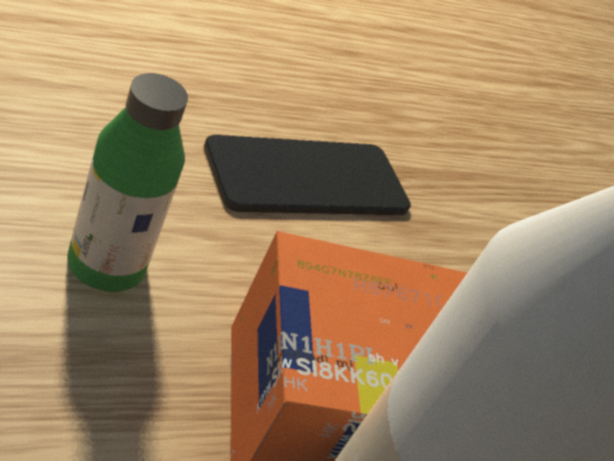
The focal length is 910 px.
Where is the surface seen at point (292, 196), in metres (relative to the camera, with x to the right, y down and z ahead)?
(-0.011, -0.024, 0.647)

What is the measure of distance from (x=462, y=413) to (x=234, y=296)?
28.8cm

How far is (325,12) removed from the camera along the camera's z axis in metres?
0.866

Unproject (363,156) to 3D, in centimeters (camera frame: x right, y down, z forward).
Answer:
(4.4, -5.8, 71.1)

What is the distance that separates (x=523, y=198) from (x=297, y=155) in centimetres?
20.8

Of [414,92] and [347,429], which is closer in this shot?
[347,429]

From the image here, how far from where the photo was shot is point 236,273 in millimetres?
587

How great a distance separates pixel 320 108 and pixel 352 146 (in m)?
0.056

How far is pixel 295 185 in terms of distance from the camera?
65.7 centimetres

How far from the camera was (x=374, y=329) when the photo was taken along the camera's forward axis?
471mm

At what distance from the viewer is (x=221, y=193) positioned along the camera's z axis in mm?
630

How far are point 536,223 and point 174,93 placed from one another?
23.6cm

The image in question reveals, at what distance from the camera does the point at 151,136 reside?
472 millimetres

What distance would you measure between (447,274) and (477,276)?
22.2 centimetres

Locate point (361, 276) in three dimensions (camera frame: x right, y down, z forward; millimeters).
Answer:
(29, 25, 496)

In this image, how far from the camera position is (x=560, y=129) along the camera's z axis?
0.869m

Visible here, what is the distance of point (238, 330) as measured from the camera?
1.752ft

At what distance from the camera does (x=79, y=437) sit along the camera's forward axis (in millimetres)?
468

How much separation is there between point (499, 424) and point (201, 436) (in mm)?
239
